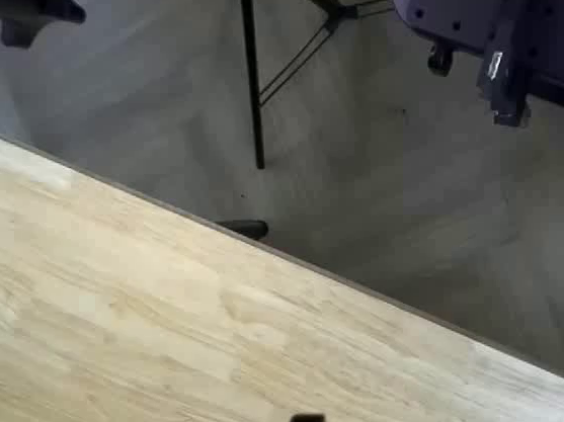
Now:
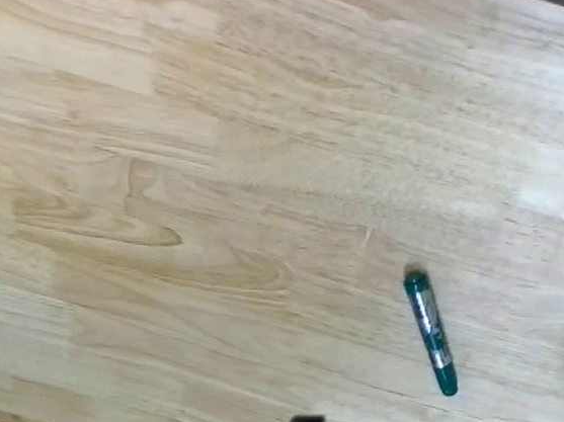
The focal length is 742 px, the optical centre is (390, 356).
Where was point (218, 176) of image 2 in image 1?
out of view
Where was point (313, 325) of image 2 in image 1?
out of view
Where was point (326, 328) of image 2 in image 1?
out of view
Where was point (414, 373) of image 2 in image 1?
out of view
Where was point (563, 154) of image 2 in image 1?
out of view
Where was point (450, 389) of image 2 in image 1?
out of view
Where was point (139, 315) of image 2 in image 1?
out of view
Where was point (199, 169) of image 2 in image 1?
out of view
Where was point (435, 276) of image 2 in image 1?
out of view
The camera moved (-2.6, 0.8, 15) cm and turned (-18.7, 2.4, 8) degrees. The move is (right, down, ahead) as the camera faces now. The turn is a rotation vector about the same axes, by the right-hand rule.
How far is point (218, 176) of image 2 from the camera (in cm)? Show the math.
Same point in image 1: out of view, so can't triangulate
Estimated depth ≈ 58.3 cm
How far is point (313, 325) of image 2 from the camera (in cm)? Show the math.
Same point in image 1: out of view, so can't triangulate
Estimated depth ≈ 64.4 cm
